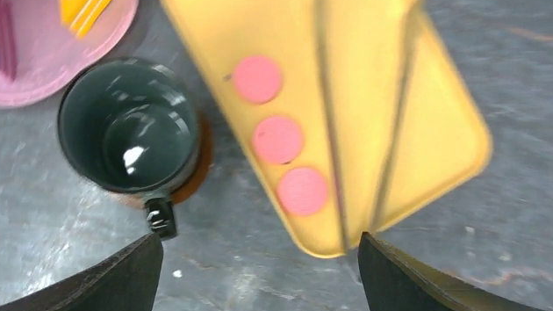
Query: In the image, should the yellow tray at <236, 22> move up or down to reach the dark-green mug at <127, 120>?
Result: down
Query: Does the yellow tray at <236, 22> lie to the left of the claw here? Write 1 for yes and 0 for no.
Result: 1
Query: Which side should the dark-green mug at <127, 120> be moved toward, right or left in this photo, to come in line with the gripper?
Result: right
